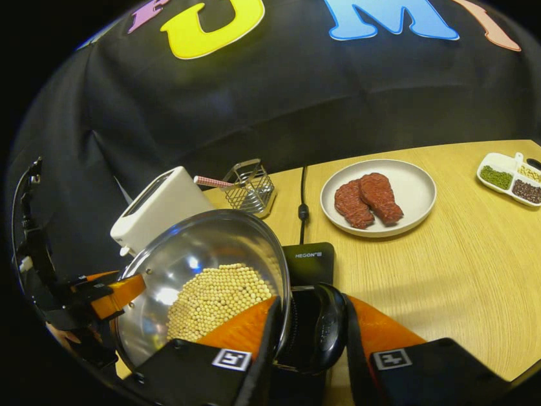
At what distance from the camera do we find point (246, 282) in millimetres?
215

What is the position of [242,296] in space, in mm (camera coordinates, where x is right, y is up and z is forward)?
(-35, -112, 201)

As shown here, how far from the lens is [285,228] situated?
0.38 m

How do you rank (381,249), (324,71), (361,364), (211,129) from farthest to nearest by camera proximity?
(211,129) > (324,71) > (381,249) > (361,364)

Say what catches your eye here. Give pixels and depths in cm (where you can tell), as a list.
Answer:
- white toaster [158,211]: 32.7 cm
- black induction cooktop [310,265]: 23.1 cm
- wire holder [248,187]
- black cable [302,194]
- steel pot [199,245]: 27.0 cm
- divided dish [509,177]

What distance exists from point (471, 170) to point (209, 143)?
27.39 inches

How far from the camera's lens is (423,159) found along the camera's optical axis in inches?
15.07

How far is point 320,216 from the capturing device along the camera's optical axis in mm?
372

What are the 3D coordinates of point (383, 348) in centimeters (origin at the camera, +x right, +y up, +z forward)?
(4.6, -7.4, 6.0)

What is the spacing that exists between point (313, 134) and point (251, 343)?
528 mm

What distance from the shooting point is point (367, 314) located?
0.10 meters

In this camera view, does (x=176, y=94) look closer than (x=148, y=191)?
No

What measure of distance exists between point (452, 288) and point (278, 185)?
443 millimetres

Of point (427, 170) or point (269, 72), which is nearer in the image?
point (427, 170)

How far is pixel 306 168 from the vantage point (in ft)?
1.78

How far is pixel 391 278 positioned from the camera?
0.22 metres

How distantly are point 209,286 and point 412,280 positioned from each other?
0.844ft

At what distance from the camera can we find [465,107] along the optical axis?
0.30m
